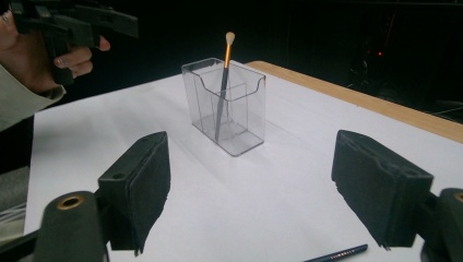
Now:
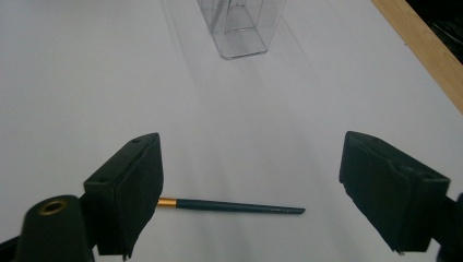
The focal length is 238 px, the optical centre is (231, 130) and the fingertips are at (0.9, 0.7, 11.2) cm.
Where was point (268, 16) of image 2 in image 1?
[254, 120]
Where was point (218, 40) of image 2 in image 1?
[224, 146]
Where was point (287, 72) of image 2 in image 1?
[287, 150]
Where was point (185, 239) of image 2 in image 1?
out of view
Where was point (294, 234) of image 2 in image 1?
out of view
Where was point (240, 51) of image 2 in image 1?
[244, 148]
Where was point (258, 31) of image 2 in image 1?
[250, 131]
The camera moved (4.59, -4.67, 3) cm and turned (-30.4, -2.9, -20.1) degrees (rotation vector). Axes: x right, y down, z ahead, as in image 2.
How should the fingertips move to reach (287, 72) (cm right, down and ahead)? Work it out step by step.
In image 1: (287, 150)
Lens distortion: small
With the camera's turn undone = (287, 150) rotated by (30.4, 2.9, 20.1) degrees = (317, 42)
Disparity in x = 317 − 287 = 30 px
Pixels from centre = 317 − 231 = 86 px
Depth = (focal length × move right − pixels from centre × move ahead) / disparity = (238 × 4.59 − 86 × 3) / 30 = (1092.42 − 258) / 30 = 834.42 / 30 = 27.8 cm
Right of the camera = (x − centre x) × depth / focal length = (287 − 231) × 27.8 / 238 = 6.5 cm
Down from the camera = (y − centre y) × depth / focal length = (72 − 130) × 27.8 / 238 = -6.8 cm
From the fingertips = (right, down, depth) − fingertips = (6.5, -6.8, 27.8) − (0.9, 0.7, 11.2) = (5.6, -7.5, 16.6) cm
Between the fingers? no
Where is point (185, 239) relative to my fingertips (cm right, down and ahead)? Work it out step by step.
In image 1: out of view, so can't triangulate
Depth by eye ≈ 18.4 cm
Right of the camera = (x − centre x) × depth / focal length = (185 − 231) × 18.4 / 238 = -3.6 cm
Down from the camera = (y − centre y) × depth / focal length = (239 − 130) × 18.4 / 238 = 8.4 cm
From the fingertips = (right, down, depth) − fingertips = (-3.6, 8.4, 18.4) − (0.9, 0.7, 11.2) = (-4.5, 7.7, 7.2) cm
Between the fingers? no
